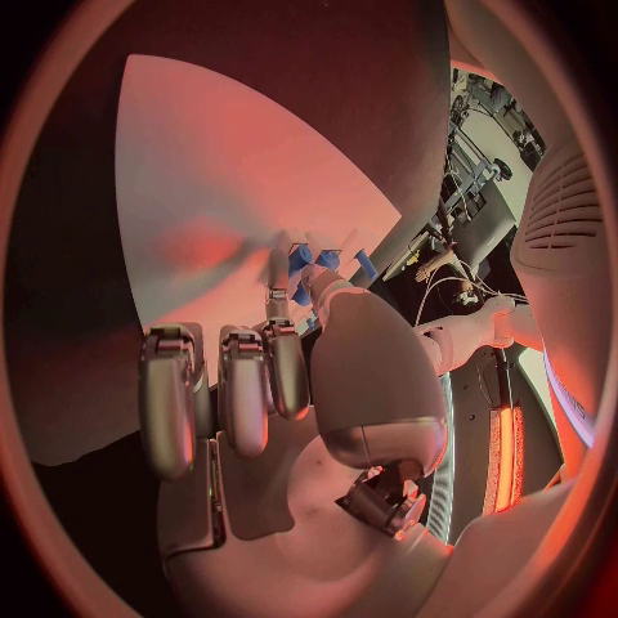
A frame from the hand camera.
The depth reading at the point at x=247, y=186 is 8.6 centimeters.
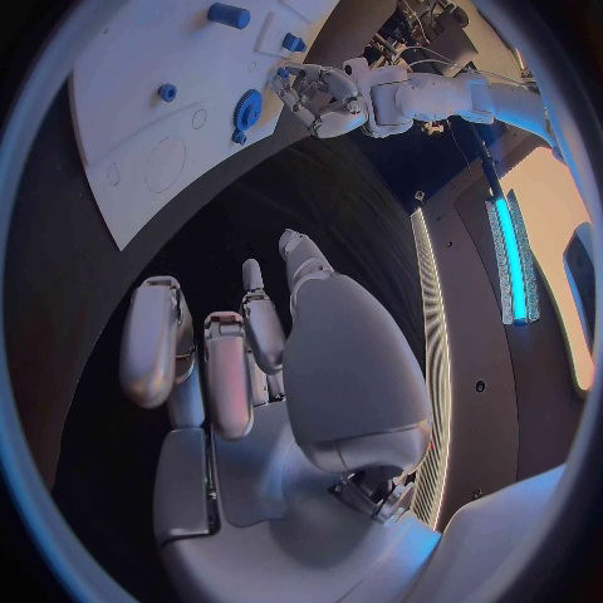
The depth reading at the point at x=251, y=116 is 20.7 centimeters.
